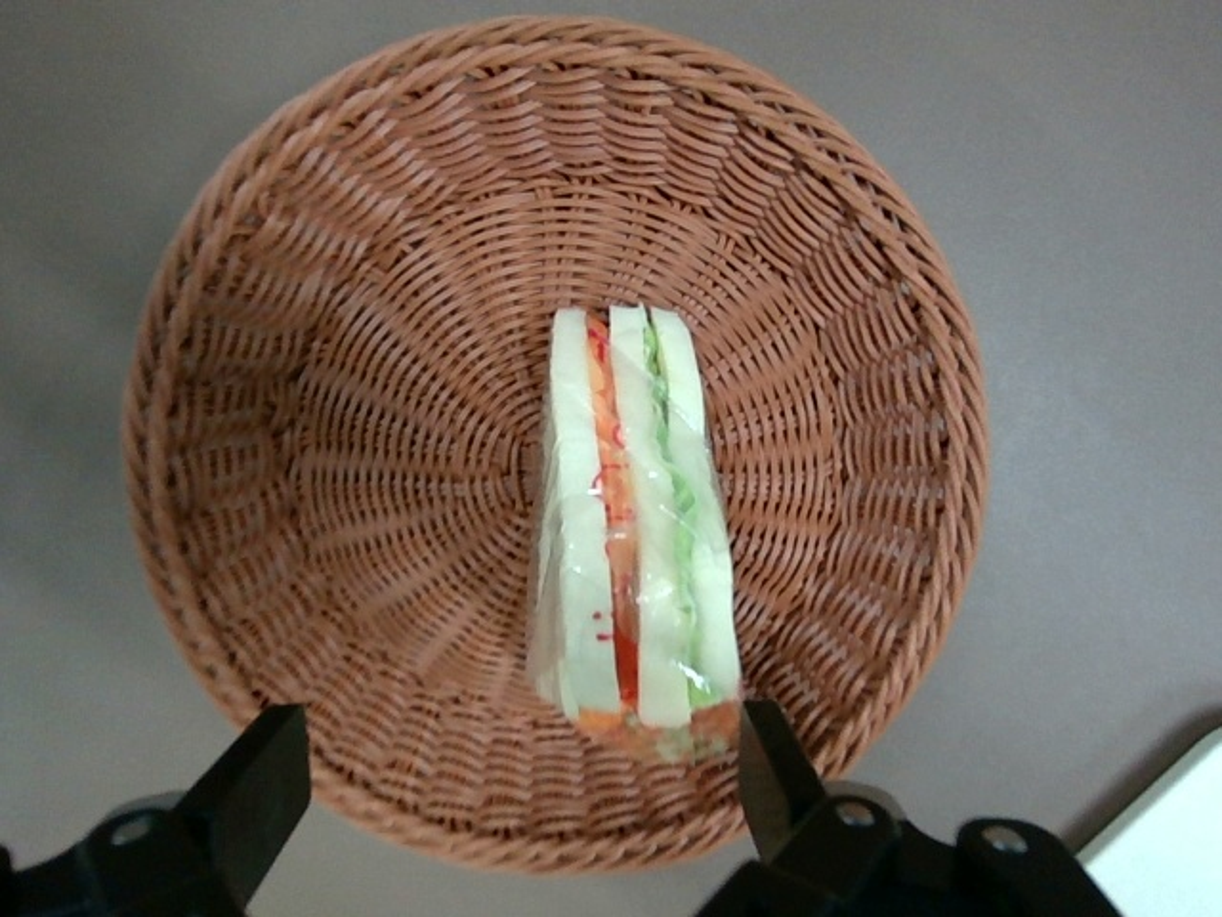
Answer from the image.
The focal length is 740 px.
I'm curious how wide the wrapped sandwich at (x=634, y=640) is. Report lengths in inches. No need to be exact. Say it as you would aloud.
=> two inches
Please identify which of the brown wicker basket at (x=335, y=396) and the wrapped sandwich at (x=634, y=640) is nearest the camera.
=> the wrapped sandwich
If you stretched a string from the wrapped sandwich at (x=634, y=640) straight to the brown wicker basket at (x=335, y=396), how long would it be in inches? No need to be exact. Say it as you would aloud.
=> six inches
